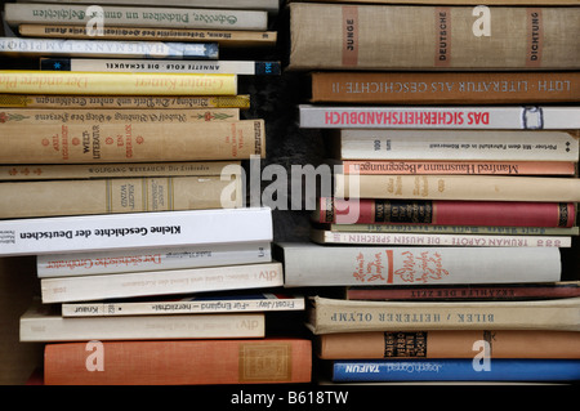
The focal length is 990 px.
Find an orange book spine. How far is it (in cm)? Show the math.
Pixel: (178, 362)
Endpoints: (44, 365), (309, 360)
Span in the image = sqrt((309 - 44)^2 + (365 - 360)^2) = 265 px
Real span: about 19.4 cm
Depth = focal length * real span / span in the image = 990 * 19.4 / 265 = 72.5 cm
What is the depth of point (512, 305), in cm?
73.7
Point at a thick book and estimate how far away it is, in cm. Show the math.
Pixel: (415, 266)
Endpoints: (273, 255), (560, 266)
Span in the image = sqrt((560 - 273)^2 + (266 - 255)^2) = 287 px
Real span: about 21.2 cm
Depth = focal length * real span / span in the image = 990 * 21.2 / 287 = 73.1 cm
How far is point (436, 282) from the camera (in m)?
0.74
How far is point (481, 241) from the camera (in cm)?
74.9
